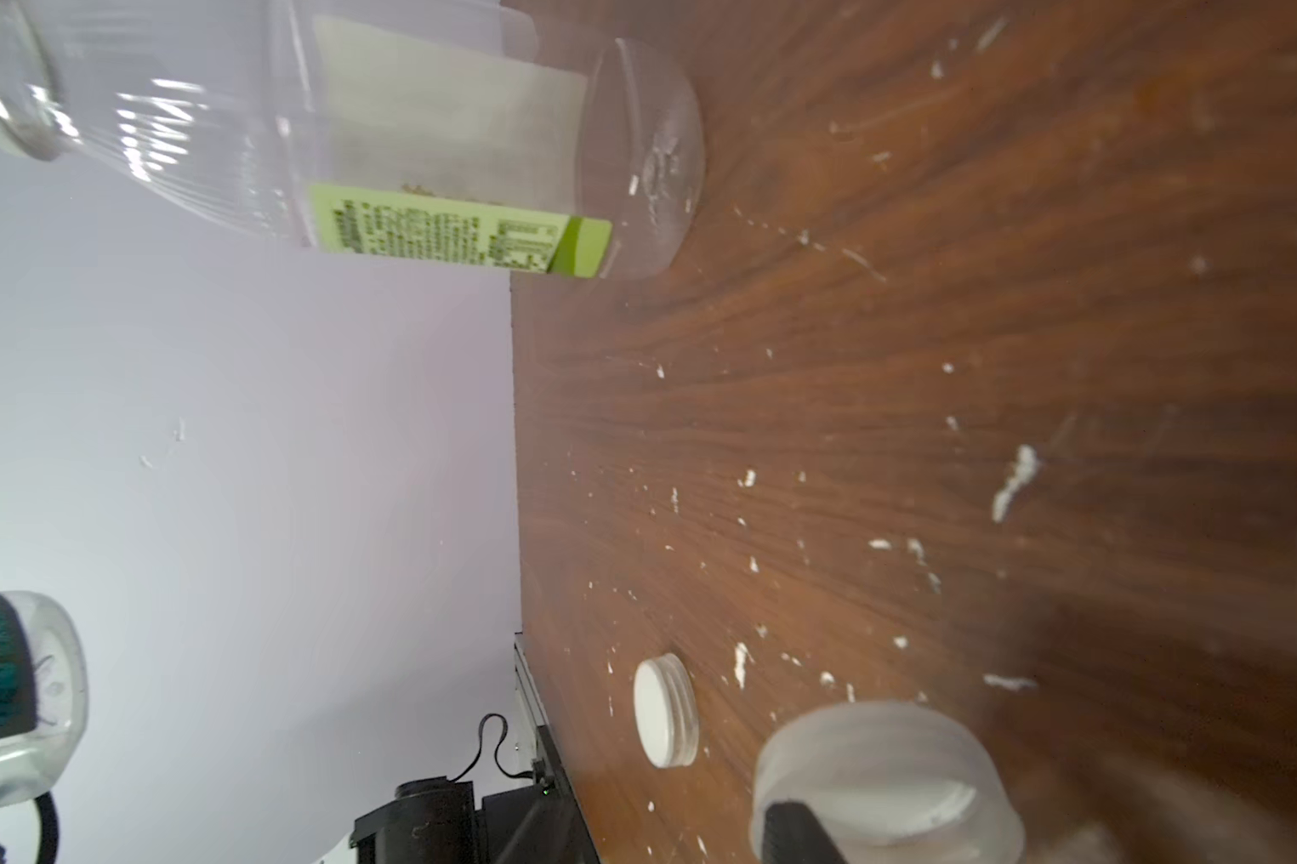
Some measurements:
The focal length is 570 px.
> Depth estimate for the white bottle cap at column 662, row 694, please. Reply in plain English.
Roughly 22.1 cm.
> How far into the scene is the yellow-green label, counting from the camera? Reply in plain English.
Roughly 18.1 cm from the viewpoint.
> In the real world, how long is the yellow-green label? Reply in plain English.
Roughly 9.0 cm.
> If you stretched a string from the white bottle cap at column 662, row 694 straight to the yellow-green label at column 419, row 226, how long would it be? Reply in plain English.
Around 17.4 cm, point to point.
